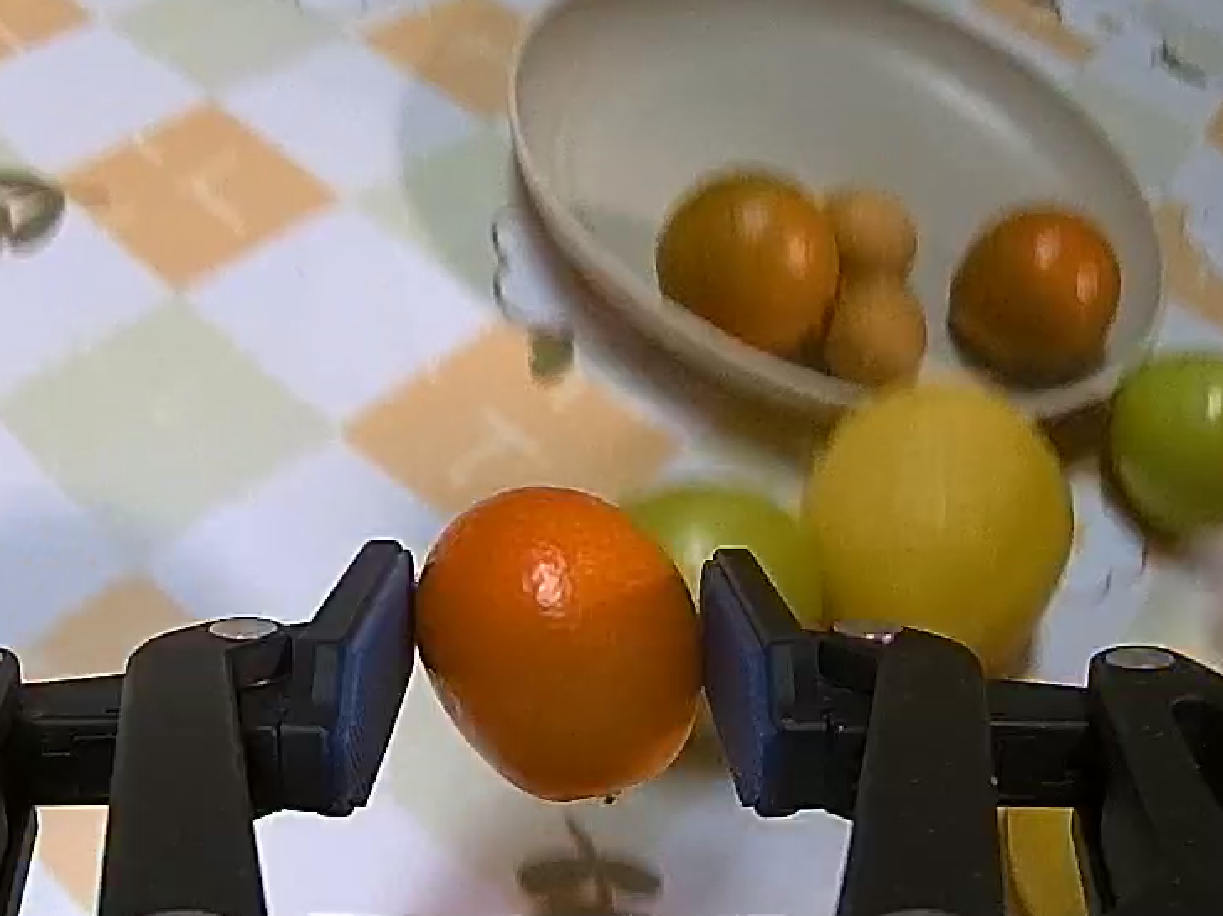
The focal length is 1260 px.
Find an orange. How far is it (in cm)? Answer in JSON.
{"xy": [556, 623], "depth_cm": 14.0}
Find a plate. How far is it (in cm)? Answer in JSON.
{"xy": [658, 78], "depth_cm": 38.1}
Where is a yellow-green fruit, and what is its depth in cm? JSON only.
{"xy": [936, 502], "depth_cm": 23.0}
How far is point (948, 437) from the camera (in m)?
0.239
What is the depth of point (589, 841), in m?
0.217
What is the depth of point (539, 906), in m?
0.206
